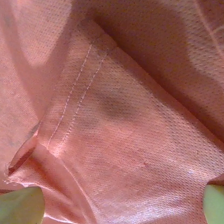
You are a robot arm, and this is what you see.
[request] Report the depth difference of point <2, 55> with respect to the stitched sleeve cloth at <126, 143>.
[reply] 0.056m
[request] Report the depth difference of point <29, 55> with respect to point <196, 56>.
[reply] 0.063m
[request] Report the depth difference of point <0, 7> with respect to point <219, 191>.
[reply] 0.054m
[request] Report the depth difference of point <112, 183> with respect to point <145, 165>.
[reply] 0.020m
